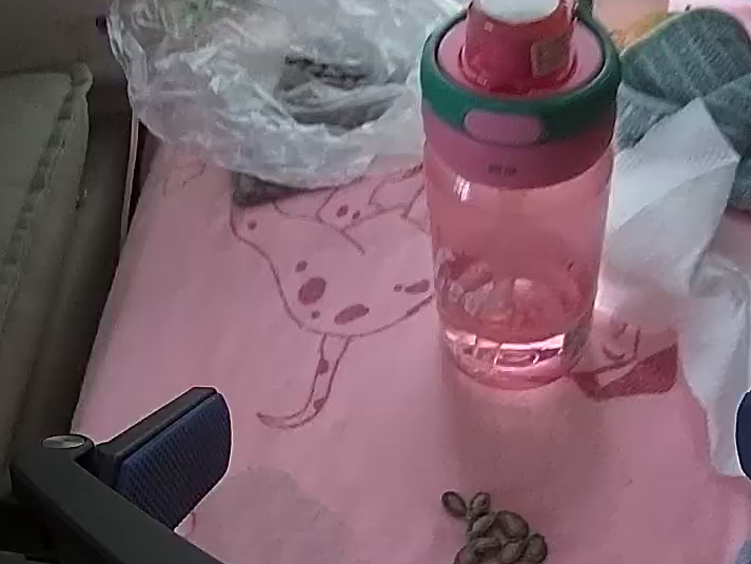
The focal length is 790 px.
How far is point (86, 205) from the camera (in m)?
0.465
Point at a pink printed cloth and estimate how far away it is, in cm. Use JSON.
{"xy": [298, 309], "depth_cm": 38.5}
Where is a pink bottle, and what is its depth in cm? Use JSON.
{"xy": [520, 76], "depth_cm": 26.4}
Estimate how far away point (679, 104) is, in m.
0.460
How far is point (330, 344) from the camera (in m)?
0.370
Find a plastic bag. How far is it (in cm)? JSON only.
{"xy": [269, 37], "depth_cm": 48.0}
